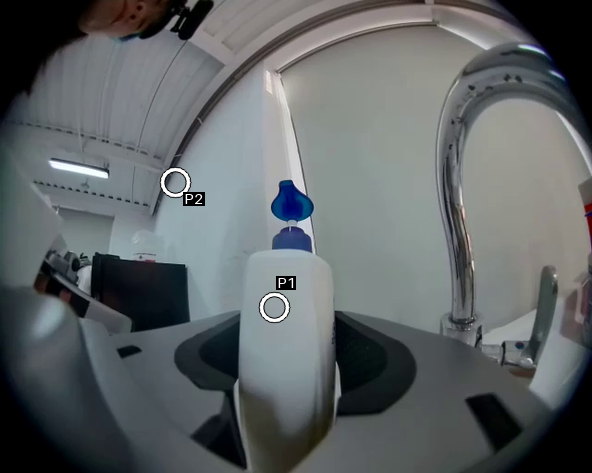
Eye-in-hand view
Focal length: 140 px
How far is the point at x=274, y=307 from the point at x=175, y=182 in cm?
196
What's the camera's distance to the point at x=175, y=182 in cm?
126
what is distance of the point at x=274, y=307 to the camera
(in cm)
6
